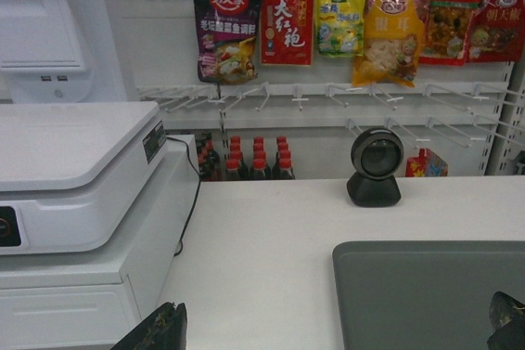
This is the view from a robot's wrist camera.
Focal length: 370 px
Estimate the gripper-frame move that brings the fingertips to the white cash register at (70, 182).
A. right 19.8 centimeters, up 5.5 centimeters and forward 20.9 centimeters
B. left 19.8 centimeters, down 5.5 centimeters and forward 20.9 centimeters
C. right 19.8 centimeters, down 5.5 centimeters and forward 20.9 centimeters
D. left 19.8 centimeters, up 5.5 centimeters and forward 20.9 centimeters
B
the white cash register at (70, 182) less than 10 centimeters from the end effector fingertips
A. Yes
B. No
B
